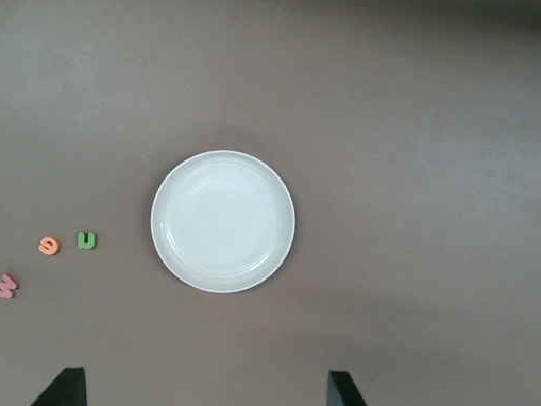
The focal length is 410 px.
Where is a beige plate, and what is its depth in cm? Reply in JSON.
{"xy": [222, 221], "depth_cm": 58.5}
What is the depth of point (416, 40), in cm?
56.5
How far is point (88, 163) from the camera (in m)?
0.58
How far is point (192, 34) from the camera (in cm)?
55.9
